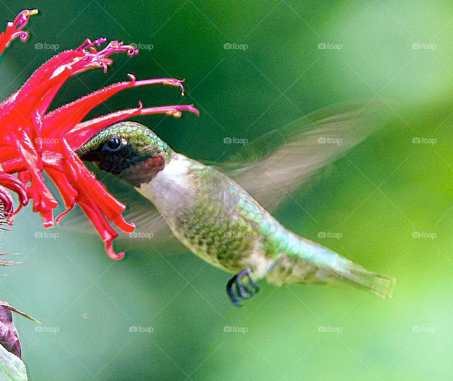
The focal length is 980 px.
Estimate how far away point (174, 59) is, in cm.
26.1
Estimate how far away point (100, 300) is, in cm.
27.8
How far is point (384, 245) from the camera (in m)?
0.263
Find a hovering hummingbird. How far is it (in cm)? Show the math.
Pixel: (236, 208)
Edges: (80, 156), (394, 279)
Size in the image = √((394 − 80)² + (279 − 156)²) = 337 px
Physical size ≈ 7.2 cm
Depth = focal length × physical size ÷ size in the image = 980 × 7.2 ÷ 337 = 20.9 cm
